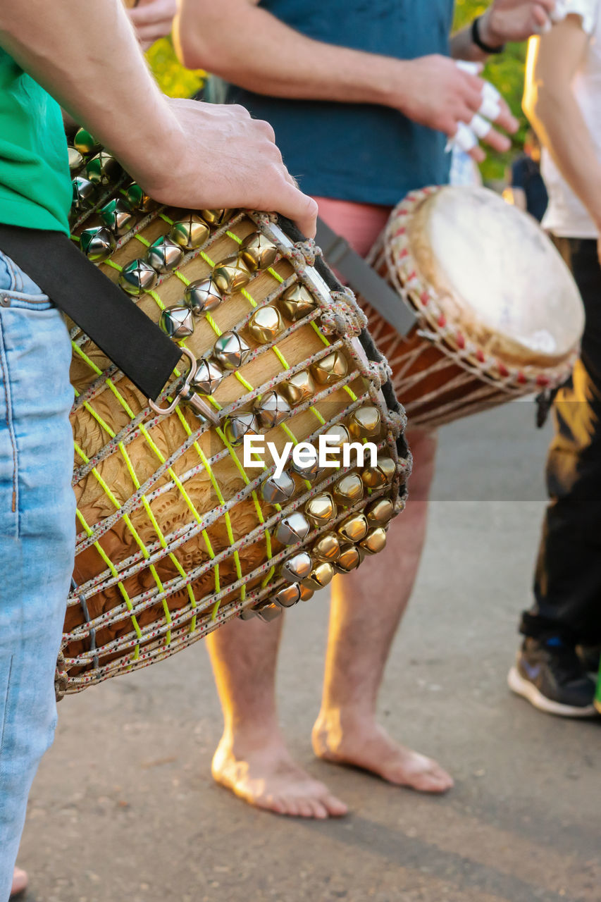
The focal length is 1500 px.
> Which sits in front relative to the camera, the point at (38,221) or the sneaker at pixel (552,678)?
point at (38,221)
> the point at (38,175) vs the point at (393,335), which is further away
point at (393,335)
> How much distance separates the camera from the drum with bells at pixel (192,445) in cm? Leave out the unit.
117.4
